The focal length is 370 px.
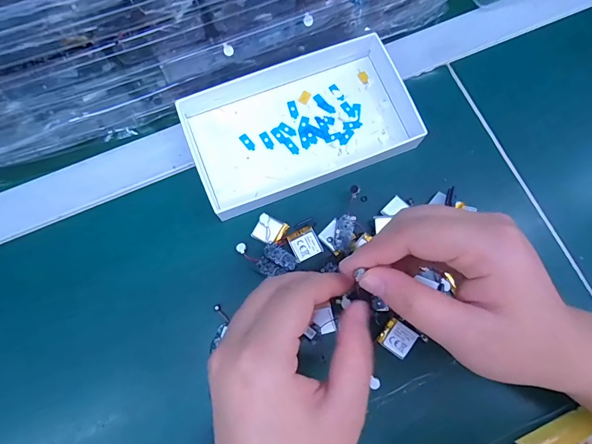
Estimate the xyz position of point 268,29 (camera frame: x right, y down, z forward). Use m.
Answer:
(-0.022, -0.153, 0.293)

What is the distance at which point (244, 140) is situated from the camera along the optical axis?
1.007ft

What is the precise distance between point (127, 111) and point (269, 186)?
130 mm

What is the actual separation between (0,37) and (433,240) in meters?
0.26

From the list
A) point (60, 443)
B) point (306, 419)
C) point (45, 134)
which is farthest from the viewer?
point (45, 134)

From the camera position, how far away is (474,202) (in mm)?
328

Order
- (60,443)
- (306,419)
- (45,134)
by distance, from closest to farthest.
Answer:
(306,419) < (60,443) < (45,134)

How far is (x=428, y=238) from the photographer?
17.2 centimetres

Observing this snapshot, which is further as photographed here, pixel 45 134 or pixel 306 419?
pixel 45 134

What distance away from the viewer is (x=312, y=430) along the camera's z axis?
6.62 inches

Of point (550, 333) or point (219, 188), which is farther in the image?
point (219, 188)

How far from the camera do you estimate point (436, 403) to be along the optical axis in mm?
262

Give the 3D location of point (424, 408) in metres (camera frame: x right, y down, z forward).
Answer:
(0.091, 0.133, 0.261)

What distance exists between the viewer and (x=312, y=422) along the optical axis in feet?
0.55

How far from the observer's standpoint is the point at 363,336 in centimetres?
19.0

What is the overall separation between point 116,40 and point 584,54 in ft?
1.55

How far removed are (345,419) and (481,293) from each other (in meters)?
0.09

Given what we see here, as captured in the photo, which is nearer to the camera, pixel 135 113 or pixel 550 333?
pixel 550 333

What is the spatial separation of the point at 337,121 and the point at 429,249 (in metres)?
0.17

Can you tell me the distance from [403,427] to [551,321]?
0.14 metres

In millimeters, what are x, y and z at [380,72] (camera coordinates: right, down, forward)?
(74, -131, 323)

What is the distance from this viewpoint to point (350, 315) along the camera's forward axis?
7.63 inches

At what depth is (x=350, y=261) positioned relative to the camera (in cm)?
19.2
